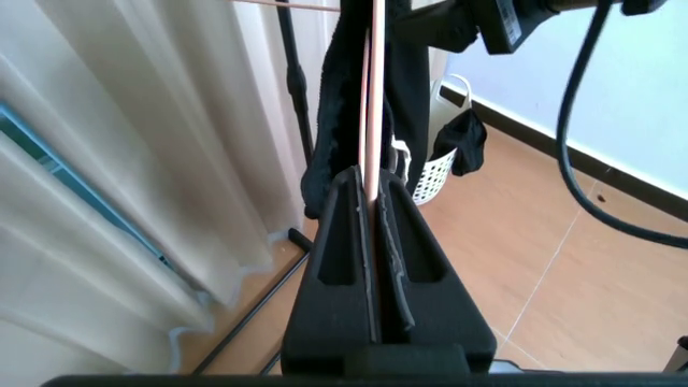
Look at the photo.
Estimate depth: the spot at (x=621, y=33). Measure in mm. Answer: 1104 mm
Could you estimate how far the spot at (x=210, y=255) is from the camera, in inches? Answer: 44 in
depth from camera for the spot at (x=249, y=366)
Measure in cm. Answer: 114 cm
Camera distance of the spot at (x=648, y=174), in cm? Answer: 130 cm
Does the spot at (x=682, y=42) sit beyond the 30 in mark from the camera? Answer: yes
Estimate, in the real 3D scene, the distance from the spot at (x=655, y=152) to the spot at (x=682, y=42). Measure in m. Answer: 0.40 m
